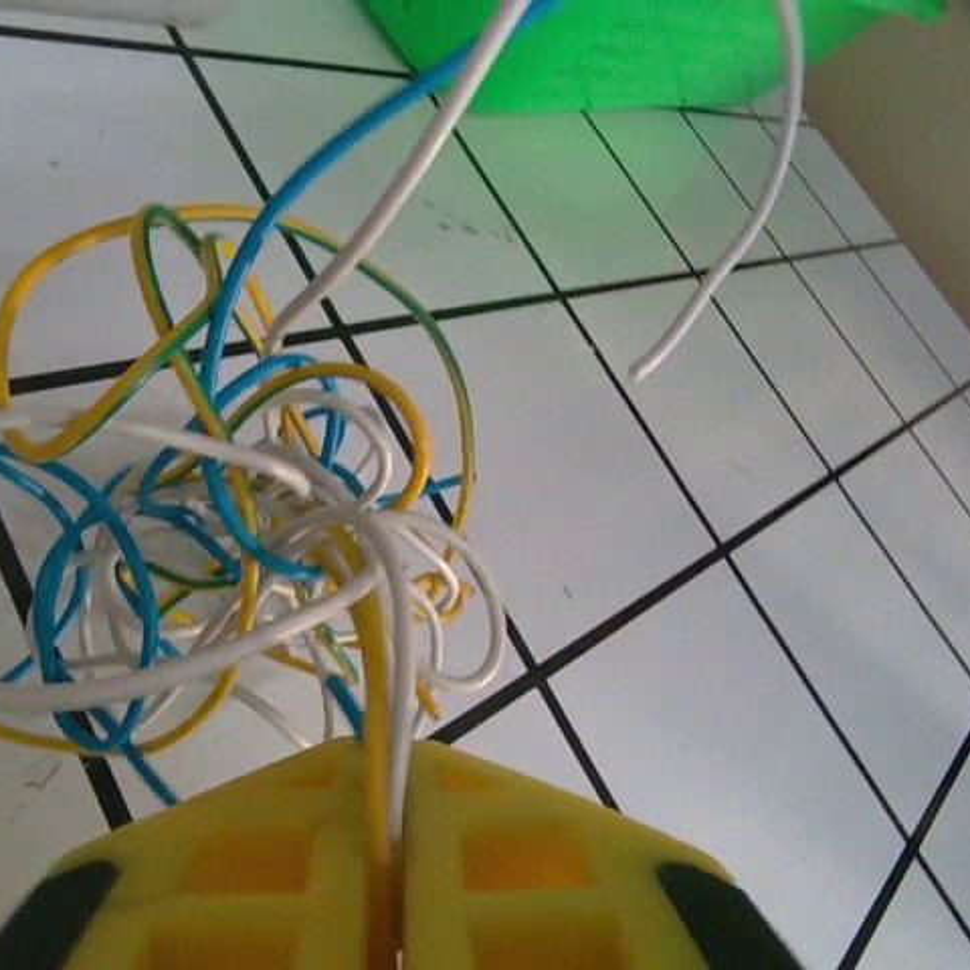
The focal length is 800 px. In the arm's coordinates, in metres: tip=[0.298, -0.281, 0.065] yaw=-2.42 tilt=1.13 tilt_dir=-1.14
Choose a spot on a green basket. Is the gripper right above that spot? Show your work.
Green basket: pixel (601, 51)
Spot straight below the gripper: (203, 850)
Offset right in the picture ≈ 0.097 m
Offset up in the picture ≈ 0.262 m
Picture right, in the arm's axes = (cos(yaw), sin(yaw)) = (cos(-2.42), sin(-2.42)) = (-0.751, -0.661)
Picture up, in the arm's axes = (-sin(yaw), cos(yaw)) = (0.661, -0.751)
Move = offset right × picture right + offset up × picture up = 0.097 × (-0.751, -0.661) + 0.262 × (0.661, -0.751) = (0.100, -0.261) m
Goal = tip + move = (0.298, -0.281) + (0.100, -0.261) = (0.398, -0.542) m
Length of the move = √(0.100² + (-0.261)²) = 0.280 m
Lined up (within 0.02 m)? 0.280 ≥ 0.02, so no
